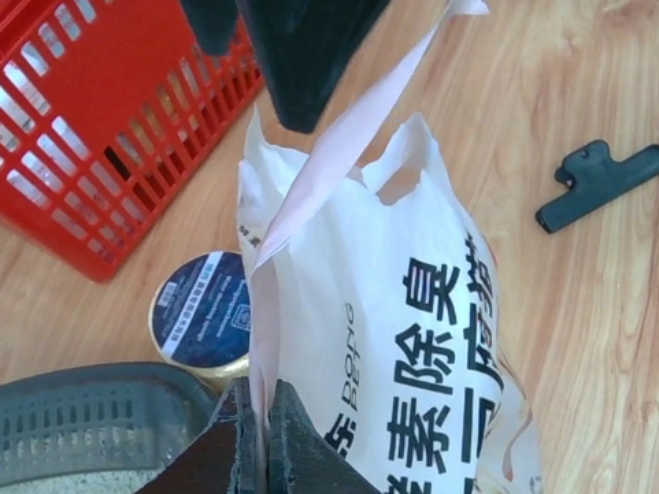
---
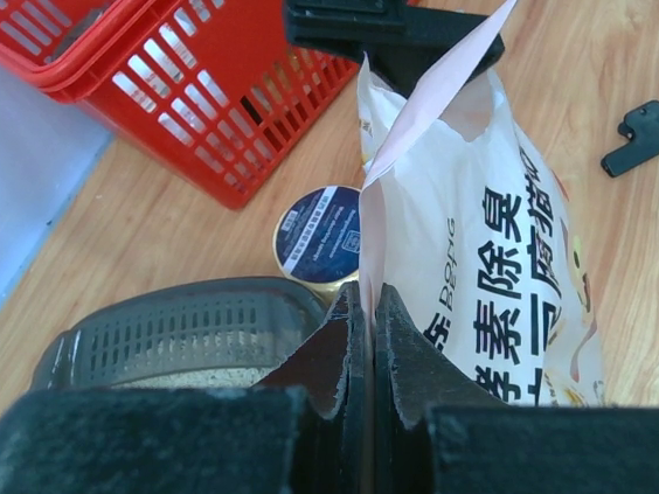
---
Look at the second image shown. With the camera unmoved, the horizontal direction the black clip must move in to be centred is left.
